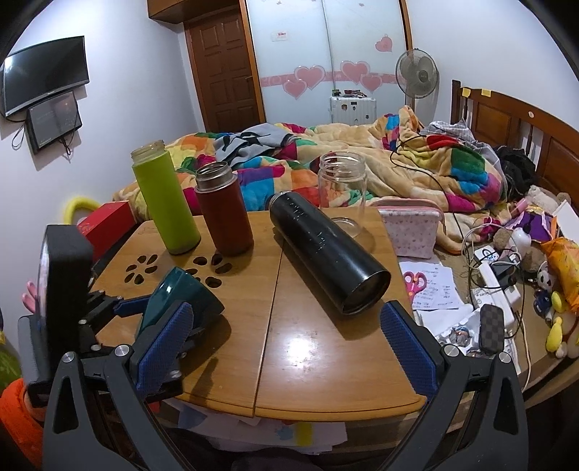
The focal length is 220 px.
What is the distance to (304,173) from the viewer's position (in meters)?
0.62

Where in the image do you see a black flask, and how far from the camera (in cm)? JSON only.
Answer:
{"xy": [326, 254], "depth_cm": 22.2}

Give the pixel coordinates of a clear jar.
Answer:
[342, 188]

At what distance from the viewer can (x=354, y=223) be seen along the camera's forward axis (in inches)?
12.30

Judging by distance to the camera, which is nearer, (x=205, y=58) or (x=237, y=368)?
(x=237, y=368)

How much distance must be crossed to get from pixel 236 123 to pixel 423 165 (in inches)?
101.12

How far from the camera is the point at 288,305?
9.63 inches

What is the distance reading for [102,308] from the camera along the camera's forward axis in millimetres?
153

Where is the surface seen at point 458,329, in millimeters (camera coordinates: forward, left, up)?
(294, -319, -163)

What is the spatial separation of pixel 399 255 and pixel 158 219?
0.53 metres

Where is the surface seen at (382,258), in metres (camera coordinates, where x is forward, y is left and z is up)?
(0.284, -0.133, -0.024)

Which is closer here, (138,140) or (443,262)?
(443,262)

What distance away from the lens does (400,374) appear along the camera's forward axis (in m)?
0.16

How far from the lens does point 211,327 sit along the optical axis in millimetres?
229

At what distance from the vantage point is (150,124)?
1650mm

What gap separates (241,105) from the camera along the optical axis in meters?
2.41

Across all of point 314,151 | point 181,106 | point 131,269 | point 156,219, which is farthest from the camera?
point 181,106

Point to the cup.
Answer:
(181, 295)

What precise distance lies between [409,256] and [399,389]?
416 millimetres

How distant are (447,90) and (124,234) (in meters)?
2.14
